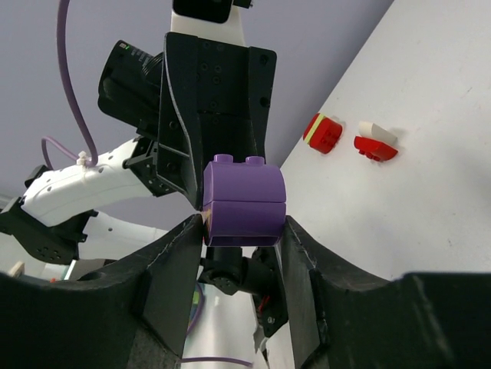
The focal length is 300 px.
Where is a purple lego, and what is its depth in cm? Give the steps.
Location: (244, 197)
Opposite edges: (244, 163), (244, 245)
Span in pixels = 245 - 163 = 82 px
Physical span: about 3.8 cm
Distance = focal length * physical span / span in pixels = 300 * 3.8 / 82 = 13.9 cm
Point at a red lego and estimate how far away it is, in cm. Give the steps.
Location: (376, 150)
Opposite edges: (354, 143), (394, 156)
Span in pixels = sqrt((394 - 354)^2 + (156 - 143)^2) = 42 px
Physical span: about 5.7 cm
Distance = focal length * physical span / span in pixels = 300 * 5.7 / 42 = 40.7 cm
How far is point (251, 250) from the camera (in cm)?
72.4
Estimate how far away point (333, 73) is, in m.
0.681
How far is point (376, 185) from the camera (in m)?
0.430
